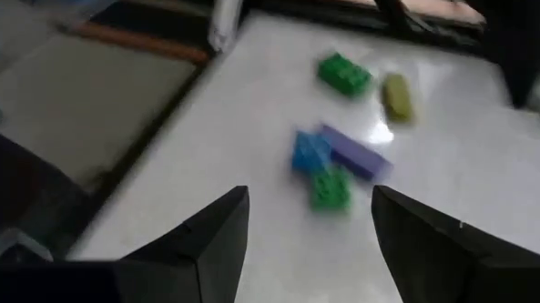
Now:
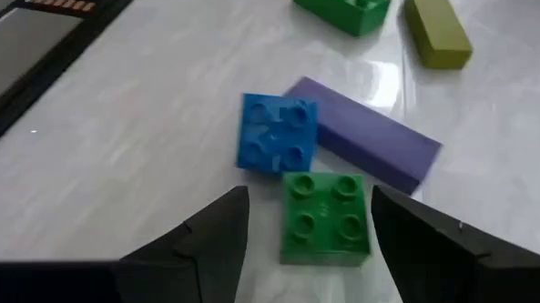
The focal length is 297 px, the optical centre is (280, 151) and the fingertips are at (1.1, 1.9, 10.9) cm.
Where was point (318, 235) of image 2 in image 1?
[329, 199]
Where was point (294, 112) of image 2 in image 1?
[319, 141]
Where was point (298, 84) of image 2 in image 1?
[323, 129]
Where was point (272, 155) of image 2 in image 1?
[308, 161]
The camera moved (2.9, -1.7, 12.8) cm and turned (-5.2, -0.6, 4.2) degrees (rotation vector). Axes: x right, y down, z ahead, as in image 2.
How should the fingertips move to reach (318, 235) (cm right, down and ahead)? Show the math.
In image 1: (329, 199)
Lens distortion: small
Without the rotation = (329, 199) rotated by (5.2, 0.6, -4.2) degrees = (334, 168)
Disparity in y = 168 - 235 = -67 px
Pixels from centre = 168 - 151 = 17 px
Depth = (focal length * move down - pixels from centre * move ahead) / disparity = (297 * (-1.7) - 17 * 12.8) / (-67) = (-504.9 - 217.6) / (-67) = -722.5 / (-67) = 10.8 cm
Right of the camera = (x - centre x) * depth / focal length = (318 - 280) * 10.8 / 297 = 1.4 cm
Down from the camera = (y - centre y) * depth / focal length = (235 - 151) * 10.8 / 297 = 3.1 cm
From the fingertips = (right, down, depth) - fingertips = (1.4, 3.1, 10.8) - (1.1, 1.9, 10.9) = (0.3, 1.2, -0.1) cm
Between the fingers? maybe
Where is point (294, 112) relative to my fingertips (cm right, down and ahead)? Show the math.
In image 1: (319, 141)
Lens distortion: small
Without the rotation = (319, 141) rotated by (5.2, 0.6, -4.2) degrees = (321, 111)
Disparity in x = 321 - 294 = 27 px
Pixels from centre = 321 - 280 = 41 px
Depth = (focal length * move right - pixels from centre * move ahead) / disparity = (297 * 2.9 - 41 * 12.8) / 27 = (861.3 - 524.8) / 27 = 336.5 / 27 = 12.5 cm
Right of the camera = (x - centre x) * depth / focal length = (294 - 280) * 12.5 / 297 = 0.6 cm
Down from the camera = (y - centre y) * depth / focal length = (112 - 151) * 12.5 / 297 = -1.6 cm
From the fingertips = (right, down, depth) - fingertips = (0.6, -1.6, 12.5) - (1.1, 1.9, 10.9) = (-0.5, -3.5, 1.6) cm
Between the fingers? no
